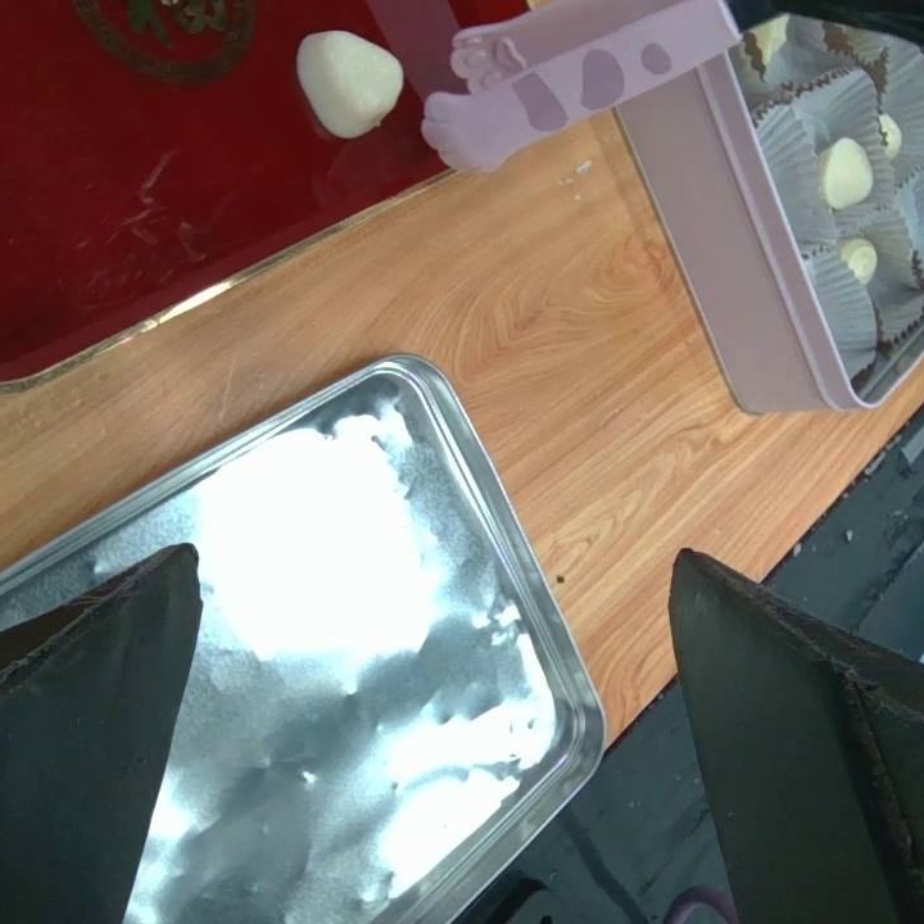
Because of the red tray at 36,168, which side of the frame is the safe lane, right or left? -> right
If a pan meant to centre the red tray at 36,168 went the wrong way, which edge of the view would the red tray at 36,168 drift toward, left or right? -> left
